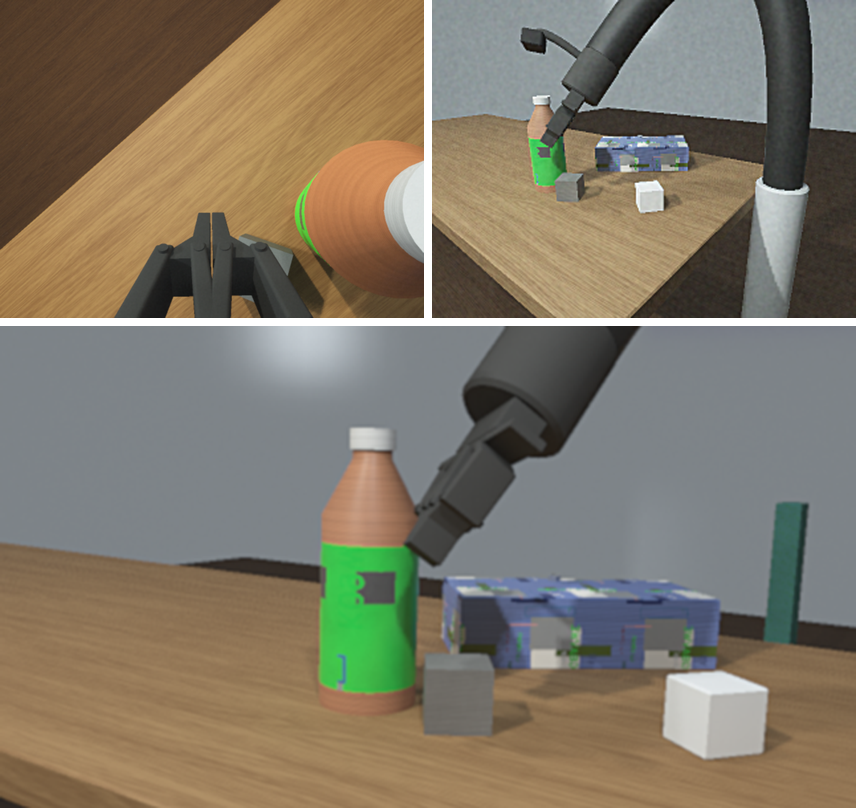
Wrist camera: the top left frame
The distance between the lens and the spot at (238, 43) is 0.291 meters.
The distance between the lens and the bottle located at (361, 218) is 0.095 meters.
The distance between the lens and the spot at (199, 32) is 1.061 meters.
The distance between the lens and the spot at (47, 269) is 0.290 meters.
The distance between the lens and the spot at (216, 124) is 0.279 meters.
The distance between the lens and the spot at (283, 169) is 0.255 meters.
